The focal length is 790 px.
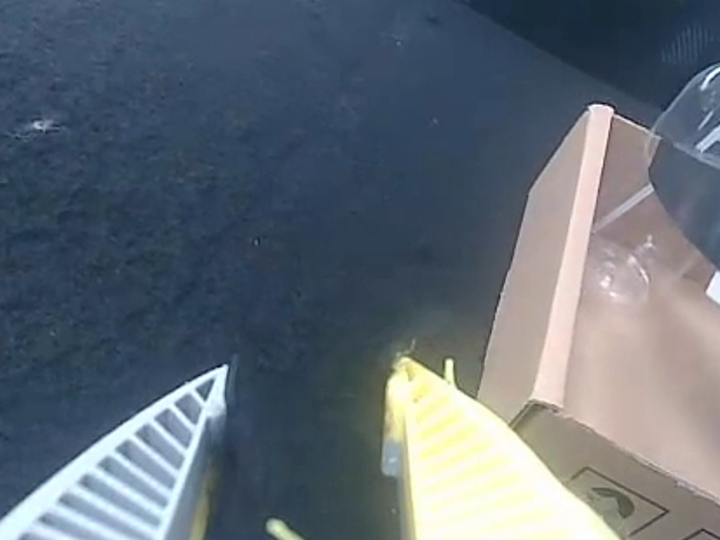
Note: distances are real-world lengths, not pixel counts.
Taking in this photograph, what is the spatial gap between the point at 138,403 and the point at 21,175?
0.266 feet

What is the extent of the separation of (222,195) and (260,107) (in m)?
0.049

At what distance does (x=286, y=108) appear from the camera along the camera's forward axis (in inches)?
11.42

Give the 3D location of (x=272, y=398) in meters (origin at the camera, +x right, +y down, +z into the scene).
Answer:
(-0.024, 0.035, 0.216)

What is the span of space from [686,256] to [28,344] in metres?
0.221

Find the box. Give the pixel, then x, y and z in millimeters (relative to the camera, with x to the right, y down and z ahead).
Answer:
(556, 286), at (52, 4, 211)

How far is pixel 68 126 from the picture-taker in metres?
0.247

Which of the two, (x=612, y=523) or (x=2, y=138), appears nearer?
(x=612, y=523)

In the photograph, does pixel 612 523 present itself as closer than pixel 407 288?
Yes

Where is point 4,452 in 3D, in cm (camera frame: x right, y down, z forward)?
(-8.2, 4.2, 18.1)

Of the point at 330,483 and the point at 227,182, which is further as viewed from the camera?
the point at 227,182

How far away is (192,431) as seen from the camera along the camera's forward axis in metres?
0.117

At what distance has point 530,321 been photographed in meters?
0.217

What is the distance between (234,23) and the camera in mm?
310

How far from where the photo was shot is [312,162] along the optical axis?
277 millimetres

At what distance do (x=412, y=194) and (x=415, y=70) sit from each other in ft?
0.248

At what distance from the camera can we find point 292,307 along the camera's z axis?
0.236m

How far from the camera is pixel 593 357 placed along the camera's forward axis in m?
0.269
